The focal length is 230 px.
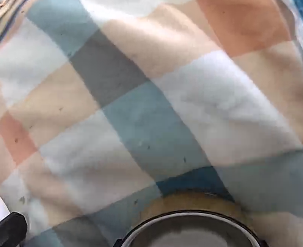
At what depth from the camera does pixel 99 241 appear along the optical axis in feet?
0.462

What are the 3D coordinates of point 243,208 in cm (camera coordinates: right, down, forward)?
(5.0, 4.6, 11.5)

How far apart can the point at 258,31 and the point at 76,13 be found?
10.6 centimetres

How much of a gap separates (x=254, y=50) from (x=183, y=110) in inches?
1.99

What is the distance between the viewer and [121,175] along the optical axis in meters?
0.131

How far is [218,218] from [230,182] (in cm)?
3.0

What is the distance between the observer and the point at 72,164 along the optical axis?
138 mm

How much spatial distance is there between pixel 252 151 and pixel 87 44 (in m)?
0.111

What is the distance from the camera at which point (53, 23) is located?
0.138 meters

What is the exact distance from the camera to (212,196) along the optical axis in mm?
113

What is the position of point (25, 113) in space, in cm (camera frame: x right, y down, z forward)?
(-8.9, -1.3, 14.9)

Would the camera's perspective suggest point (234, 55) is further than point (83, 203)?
No

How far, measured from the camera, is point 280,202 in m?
0.106

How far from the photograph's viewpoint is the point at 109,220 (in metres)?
0.135

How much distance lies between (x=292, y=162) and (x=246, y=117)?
0.034 m

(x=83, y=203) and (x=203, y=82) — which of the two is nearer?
(x=203, y=82)

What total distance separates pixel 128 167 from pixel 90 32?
0.084 m

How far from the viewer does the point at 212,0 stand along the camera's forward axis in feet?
0.386

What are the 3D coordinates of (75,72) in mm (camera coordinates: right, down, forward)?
(-47, -33, 137)

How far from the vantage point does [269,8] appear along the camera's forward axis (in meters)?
0.109
